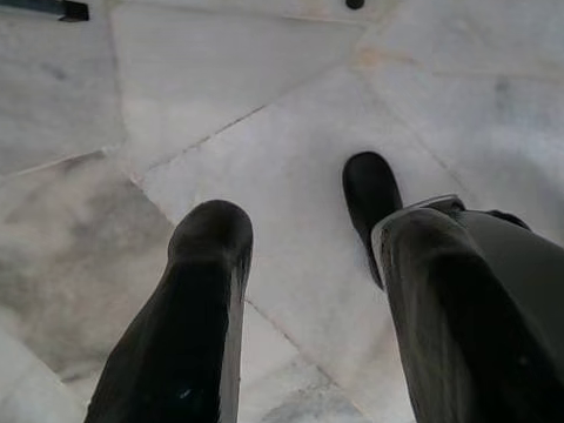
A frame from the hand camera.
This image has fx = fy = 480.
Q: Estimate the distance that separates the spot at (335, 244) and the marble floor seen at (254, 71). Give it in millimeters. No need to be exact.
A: 258
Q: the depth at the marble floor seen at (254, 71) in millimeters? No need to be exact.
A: 629
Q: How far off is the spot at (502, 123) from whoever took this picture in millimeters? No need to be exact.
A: 620
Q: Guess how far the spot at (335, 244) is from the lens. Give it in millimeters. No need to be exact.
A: 659
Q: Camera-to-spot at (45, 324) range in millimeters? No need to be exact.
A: 712
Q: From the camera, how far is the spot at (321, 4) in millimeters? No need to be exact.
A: 609
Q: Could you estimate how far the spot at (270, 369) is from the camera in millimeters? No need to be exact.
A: 693
